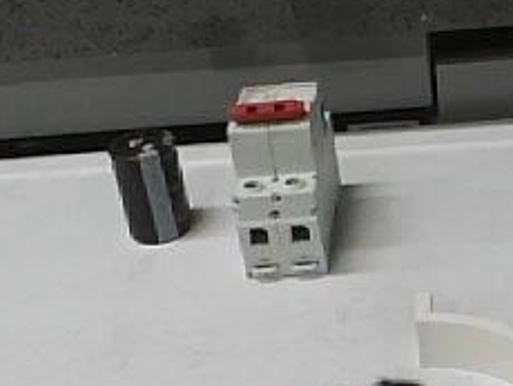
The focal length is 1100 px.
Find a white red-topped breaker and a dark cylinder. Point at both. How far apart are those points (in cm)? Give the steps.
White red-topped breaker: at (279, 186), depth ≈ 45.4 cm
Dark cylinder: at (148, 190), depth ≈ 49.5 cm
Gap across the image ≈ 6.2 cm
Depth gap = 49.5 - 45.4 = 4.1 cm
Straight-line distance = √(gap across the image² + depth gap²) = √(6.2² + 4.1²) = 7.4 cm
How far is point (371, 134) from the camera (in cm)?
57.7
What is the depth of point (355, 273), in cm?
46.7
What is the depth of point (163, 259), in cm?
49.3
